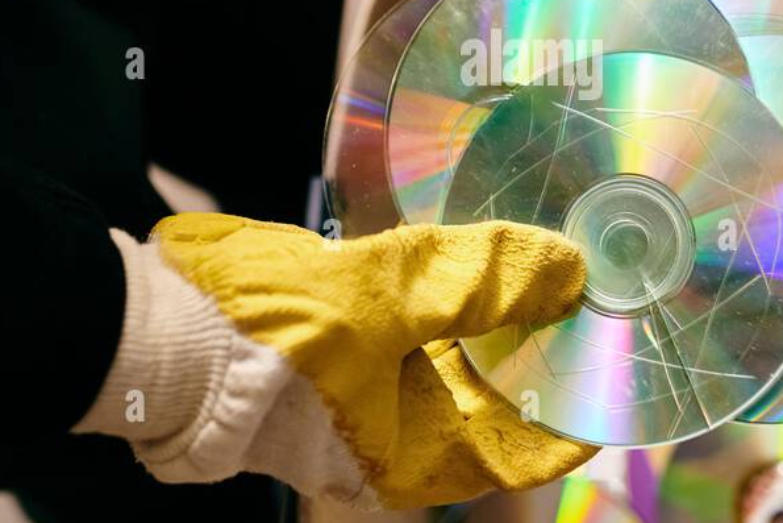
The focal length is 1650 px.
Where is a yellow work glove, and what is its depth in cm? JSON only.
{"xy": [333, 358], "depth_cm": 50.7}
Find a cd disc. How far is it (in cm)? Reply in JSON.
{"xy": [649, 247], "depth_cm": 54.3}
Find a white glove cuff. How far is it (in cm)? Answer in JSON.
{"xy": [161, 353], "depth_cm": 49.4}
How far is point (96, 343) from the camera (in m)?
0.487
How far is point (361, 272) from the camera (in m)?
0.516
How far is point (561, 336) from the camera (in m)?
0.534
